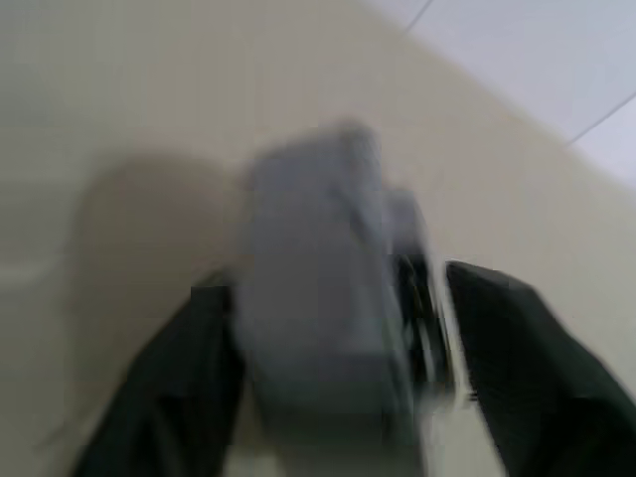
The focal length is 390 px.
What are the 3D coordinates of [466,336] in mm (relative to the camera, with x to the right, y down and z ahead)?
(33, 21, 84)

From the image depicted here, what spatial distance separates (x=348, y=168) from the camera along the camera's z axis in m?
0.08

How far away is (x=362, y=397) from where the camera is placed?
6.6cm

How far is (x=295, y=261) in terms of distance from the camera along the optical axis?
0.245 feet

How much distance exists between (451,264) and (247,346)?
53 millimetres

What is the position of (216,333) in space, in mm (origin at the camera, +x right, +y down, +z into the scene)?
(-19, 18, 73)

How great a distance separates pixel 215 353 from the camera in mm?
71

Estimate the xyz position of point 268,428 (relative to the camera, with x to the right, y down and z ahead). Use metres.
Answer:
(-0.009, 0.034, 0.070)

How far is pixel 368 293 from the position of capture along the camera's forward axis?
7.0 cm

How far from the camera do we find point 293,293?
7.3cm

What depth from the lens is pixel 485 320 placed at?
0.256 feet

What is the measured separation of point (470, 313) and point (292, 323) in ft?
0.13

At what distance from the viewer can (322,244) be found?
75 millimetres

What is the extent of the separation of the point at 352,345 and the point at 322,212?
2.6 centimetres

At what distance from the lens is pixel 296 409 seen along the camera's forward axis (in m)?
0.07

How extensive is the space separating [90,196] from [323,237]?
0.09 m

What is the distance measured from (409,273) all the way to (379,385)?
2.5 centimetres
